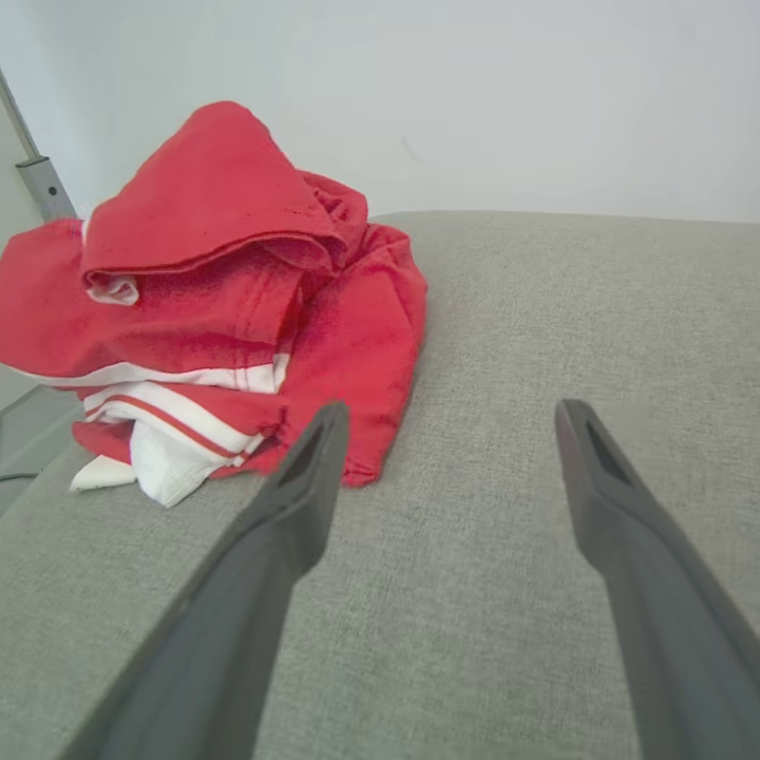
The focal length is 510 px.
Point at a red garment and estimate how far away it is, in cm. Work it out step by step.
Pixel: (214, 307)
Edge pixels: (88, 220), (390, 444)
Apparent size = sqrt((390 - 88)^2 + (444 - 220)^2) = 376 px
Actual size ≈ 18.6 cm
Depth = focal length * actual size / apparent size = 510 * 18.6 / 376 = 25.2 cm
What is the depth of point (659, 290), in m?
0.326
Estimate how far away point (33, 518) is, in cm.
24.3
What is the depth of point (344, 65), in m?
0.633
